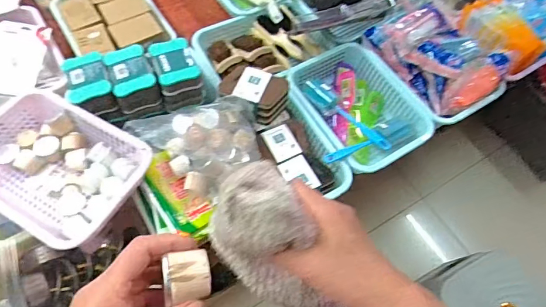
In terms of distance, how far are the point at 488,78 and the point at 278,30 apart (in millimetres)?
518

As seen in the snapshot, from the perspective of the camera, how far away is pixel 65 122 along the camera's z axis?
796 mm

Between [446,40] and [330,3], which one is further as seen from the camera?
[330,3]

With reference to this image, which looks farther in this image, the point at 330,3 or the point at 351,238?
the point at 330,3

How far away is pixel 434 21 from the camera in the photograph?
101.3 cm

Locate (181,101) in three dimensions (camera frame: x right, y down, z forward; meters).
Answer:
(-0.193, -0.109, 0.866)

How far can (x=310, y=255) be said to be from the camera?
1.050 ft

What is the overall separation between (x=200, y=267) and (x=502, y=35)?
1020 mm

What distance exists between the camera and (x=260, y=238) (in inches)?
12.00

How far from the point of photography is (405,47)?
3.293ft

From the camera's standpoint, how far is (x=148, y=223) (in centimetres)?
76.6

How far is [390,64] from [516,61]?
0.989ft

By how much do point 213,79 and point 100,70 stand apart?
251mm

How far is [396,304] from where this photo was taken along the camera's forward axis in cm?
29.7

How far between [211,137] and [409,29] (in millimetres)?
582

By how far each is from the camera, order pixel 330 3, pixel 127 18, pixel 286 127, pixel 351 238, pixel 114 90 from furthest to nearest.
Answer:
pixel 330 3 → pixel 127 18 → pixel 286 127 → pixel 114 90 → pixel 351 238

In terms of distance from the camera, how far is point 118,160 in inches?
30.49

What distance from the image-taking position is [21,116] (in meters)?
0.81

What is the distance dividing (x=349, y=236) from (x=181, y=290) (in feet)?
0.43

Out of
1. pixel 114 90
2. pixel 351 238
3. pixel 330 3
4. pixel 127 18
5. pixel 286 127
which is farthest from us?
pixel 330 3

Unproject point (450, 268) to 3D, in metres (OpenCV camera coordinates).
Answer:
(0.512, 0.330, 1.186)

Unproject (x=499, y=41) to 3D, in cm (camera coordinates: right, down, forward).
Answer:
(56.0, -27.6, 101.7)

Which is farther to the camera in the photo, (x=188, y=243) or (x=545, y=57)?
(x=545, y=57)
